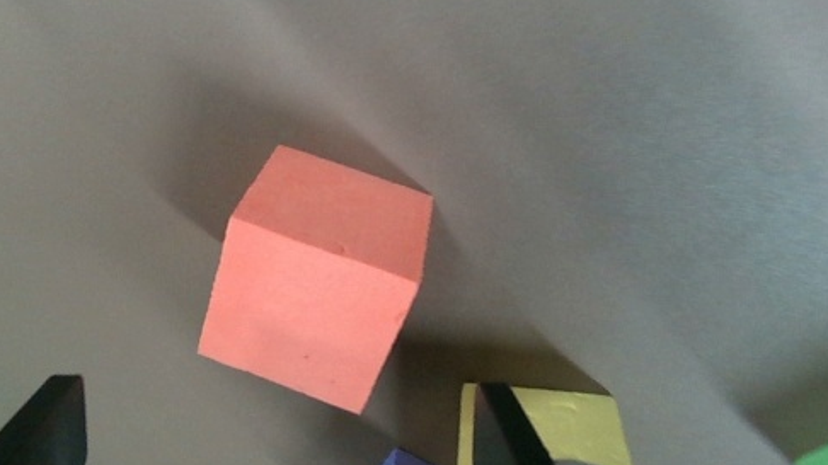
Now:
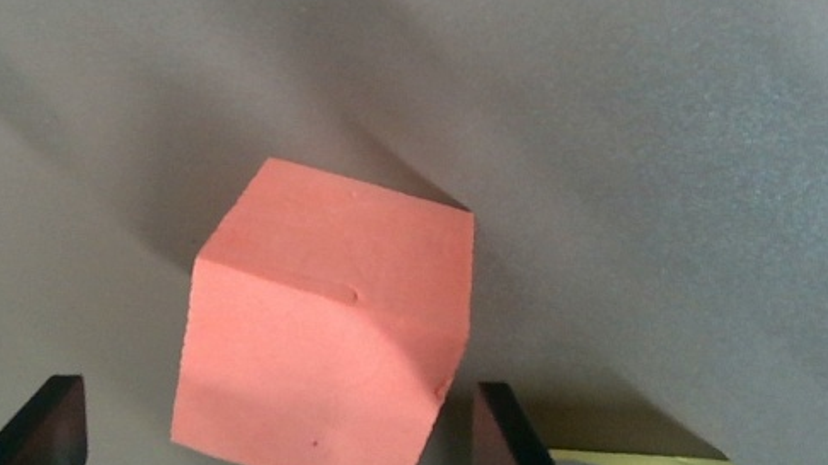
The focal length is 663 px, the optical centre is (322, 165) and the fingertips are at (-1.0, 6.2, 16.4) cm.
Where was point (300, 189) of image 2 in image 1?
[303, 171]
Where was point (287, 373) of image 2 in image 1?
[289, 305]
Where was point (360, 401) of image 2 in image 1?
[341, 327]
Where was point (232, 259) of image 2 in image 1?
[255, 219]
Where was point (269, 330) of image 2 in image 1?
[279, 272]
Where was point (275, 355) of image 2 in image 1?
[282, 290]
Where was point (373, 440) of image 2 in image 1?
[348, 356]
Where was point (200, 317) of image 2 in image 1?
[229, 260]
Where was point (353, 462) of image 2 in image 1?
[333, 371]
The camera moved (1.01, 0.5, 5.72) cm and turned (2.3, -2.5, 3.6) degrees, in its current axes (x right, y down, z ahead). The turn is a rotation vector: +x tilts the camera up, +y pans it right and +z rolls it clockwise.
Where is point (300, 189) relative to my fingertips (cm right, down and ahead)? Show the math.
Same point in image 1: (303, 171)
Lens distortion: small
With the camera's turn undone = (303, 171) rotated by (-2.3, 2.5, -3.6) degrees = (333, 198)
Shift in x = 333 − 300 = 33 px
Pixels from centre = 333 − 322 = 11 px
Depth = (focal length × move right − pixels from centre × move ahead) / shift = (663 × 1.01 − 11 × 5.72) / 33 = (669.63 − 62.92) / 33 = 606.71 / 33 = 18.4 cm
Right of the camera = (x − centre x) × depth / focal length = (300 − 322) × 18.4 / 663 = -0.6 cm
Down from the camera = (y − centre y) × depth / focal length = (189 − 165) × 18.4 / 663 = 0.7 cm
From the fingertips = (right, down, depth) − fingertips = (-0.6, 0.7, 18.4) − (-1.0, 6.2, 16.4) = (0.4, -5.5, 2.0) cm
If I closed now, would that point be between the fingertips? no
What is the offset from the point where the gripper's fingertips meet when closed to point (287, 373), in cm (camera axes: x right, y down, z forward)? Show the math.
Same point in image 1: (289, 305)
Lens distortion: small
With the camera's turn undone = (289, 305) rotated by (-2.3, 2.5, -3.6) degrees = (328, 334)
Shift in x = 328 − 287 = 41 px
Pixels from centre = 328 − 322 = 6 px
Depth = (focal length × move right − pixels from centre × move ahead) / shift = (663 × 1.01 − 6 × 5.72) / 41 = (669.63 − 34.32) / 41 = 635.31 / 41 = 15.5 cm
Right of the camera = (x − centre x) × depth / focal length = (287 − 322) × 15.5 / 663 = -0.8 cm
Down from the camera = (y − centre y) × depth / focal length = (373 − 165) × 15.5 / 663 = 4.9 cm
From the fingertips = (right, down, depth) − fingertips = (-0.8, 4.9, 15.5) − (-1.0, 6.2, 16.4) = (0.2, -1.3, -0.9) cm
If I closed now, would that point be between the fingertips? maybe
